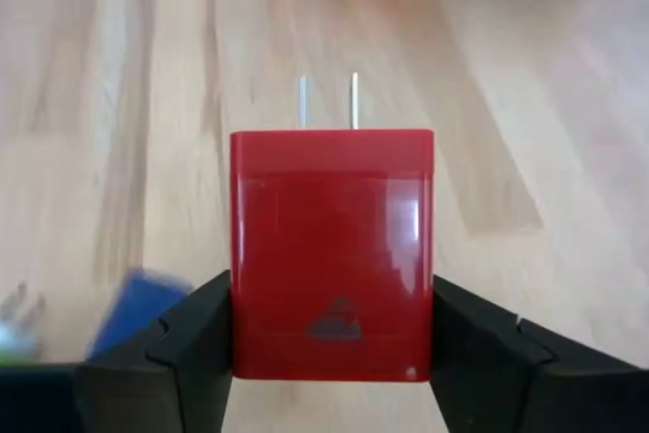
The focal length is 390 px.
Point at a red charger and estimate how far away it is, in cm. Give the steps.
Pixel: (332, 254)
Edges: (332, 130), (332, 380)
Apparent span = 380 - 130 = 250 px
Actual span ≈ 5.3 cm
Distance = focal length × actual span / apparent span = 390 × 5.3 / 250 = 8.3 cm
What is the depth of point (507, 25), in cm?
31.1
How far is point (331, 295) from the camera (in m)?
0.082
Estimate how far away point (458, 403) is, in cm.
7.8
